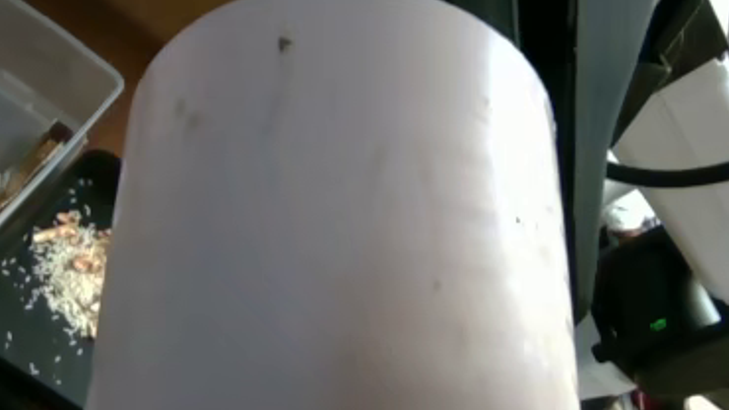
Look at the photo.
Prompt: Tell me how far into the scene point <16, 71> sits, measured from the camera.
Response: 26.8 inches

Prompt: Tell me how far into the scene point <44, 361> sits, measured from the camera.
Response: 20.7 inches

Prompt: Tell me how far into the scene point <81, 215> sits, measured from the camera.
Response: 25.5 inches

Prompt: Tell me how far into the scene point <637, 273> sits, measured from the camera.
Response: 16.0 inches

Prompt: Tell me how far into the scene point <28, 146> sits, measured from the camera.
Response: 25.9 inches

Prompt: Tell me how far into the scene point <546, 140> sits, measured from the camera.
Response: 4.1 inches

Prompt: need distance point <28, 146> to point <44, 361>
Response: 9.8 inches

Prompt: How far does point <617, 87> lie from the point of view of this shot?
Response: 4.9 inches

